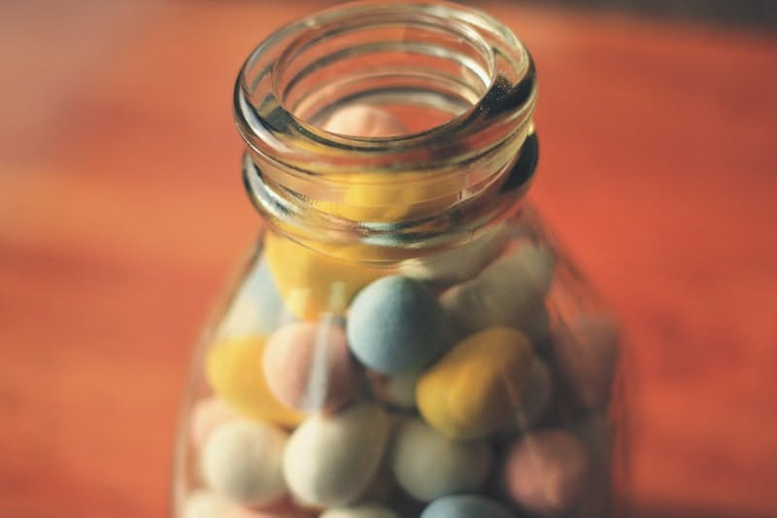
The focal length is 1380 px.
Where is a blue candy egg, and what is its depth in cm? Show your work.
Pixel: (396, 326)
Endpoints: (348, 322), (445, 329)
Apparent size = sqrt((445 - 348)**2 + (329 - 322)**2) = 97 px
Physical size ~ 1.4 cm
Distance = focal length * physical size / apparent size = 1380 * 1.4 / 97 = 19.9 cm
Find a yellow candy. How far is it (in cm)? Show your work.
Pixel: (313, 278)
Endpoints: (265, 257), (354, 294)
Apparent size = sqrt((354 - 265)**2 + (294 - 257)**2) = 96 px
Physical size ~ 1.4 cm
Distance = focal length * physical size / apparent size = 1380 * 1.4 / 96 = 20.1 cm
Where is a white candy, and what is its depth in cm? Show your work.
Pixel: (505, 293)
Endpoints: (453, 319), (552, 271)
Apparent size = sqrt((552 - 453)**2 + (319 - 271)**2) = 110 px
Physical size ~ 1.6 cm
Distance = focal length * physical size / apparent size = 1380 * 1.6 / 110 = 20.1 cm
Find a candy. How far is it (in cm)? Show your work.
Pixel: (477, 384)
Endpoints: (431, 425), (526, 339)
Apparent size = sqrt((526 - 431)**2 + (425 - 339)**2) = 128 px
Physical size ~ 1.8 cm
Distance = focal length * physical size / apparent size = 1380 * 1.8 / 128 = 19.4 cm
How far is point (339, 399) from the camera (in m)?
0.20
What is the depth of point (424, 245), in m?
0.19
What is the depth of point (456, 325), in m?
0.20
